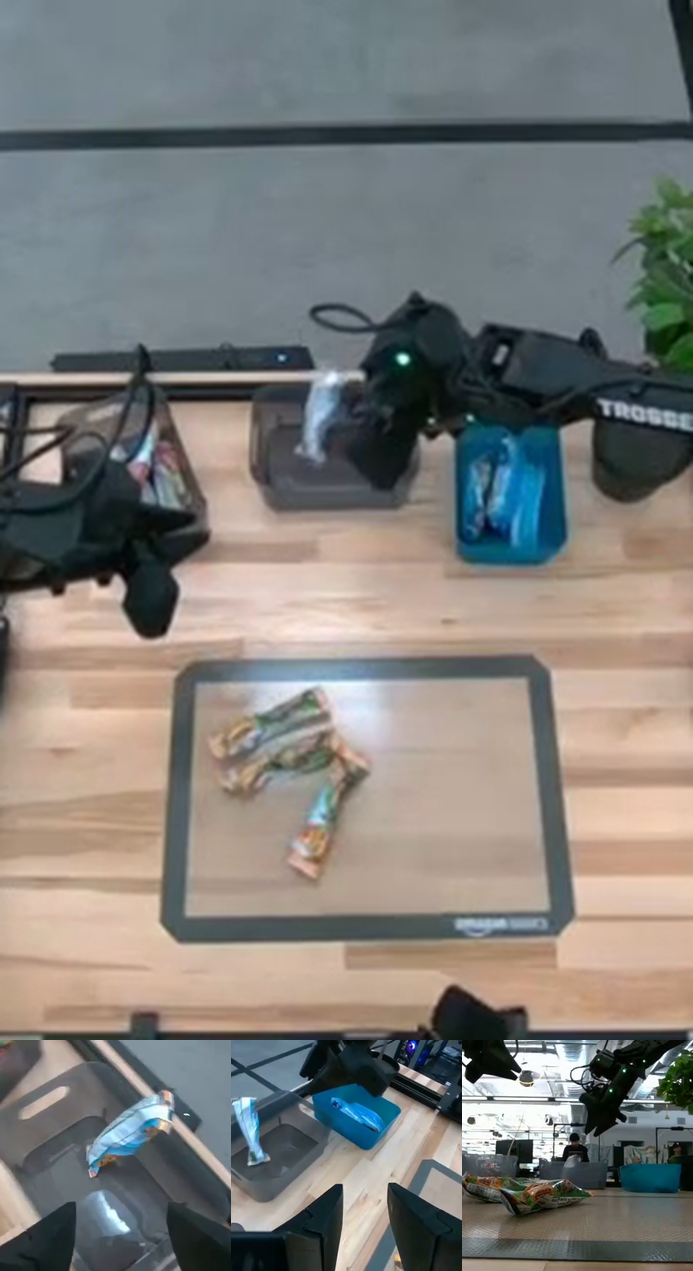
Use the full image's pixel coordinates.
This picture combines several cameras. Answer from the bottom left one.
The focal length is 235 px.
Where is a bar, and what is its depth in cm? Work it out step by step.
Position in the image: (131, 1131)
Endpoints: (119, 1115), (138, 1147)
Apparent size = √((138 − 119)² + (1147 − 1115)²) = 37 px
Actual size ≈ 3.5 cm
Distance = focal length × actual size / apparent size = 235 × 3.5 / 37 = 22.2 cm
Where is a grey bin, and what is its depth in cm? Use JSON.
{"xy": [193, 1195], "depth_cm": 25.4}
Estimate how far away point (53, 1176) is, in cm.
27.9
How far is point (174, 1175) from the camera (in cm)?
26.8
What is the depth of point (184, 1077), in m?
1.364
